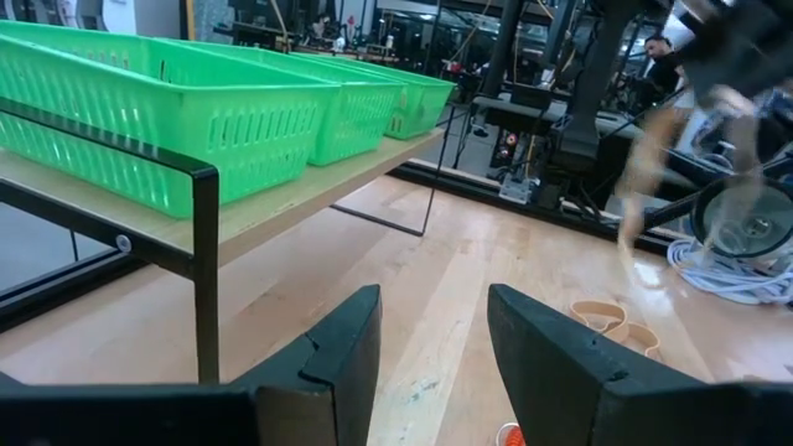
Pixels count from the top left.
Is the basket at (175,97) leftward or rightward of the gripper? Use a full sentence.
To center on the basket at (175,97), the arm must translate left.
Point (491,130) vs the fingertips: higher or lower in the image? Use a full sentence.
In the image, point (491,130) appears higher than the fingertips.
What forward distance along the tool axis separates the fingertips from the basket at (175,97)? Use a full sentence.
Projected onto the approach axis, the distance from the fingertips to the basket at (175,97) comes to 45 mm.
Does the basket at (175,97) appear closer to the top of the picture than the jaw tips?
Yes.
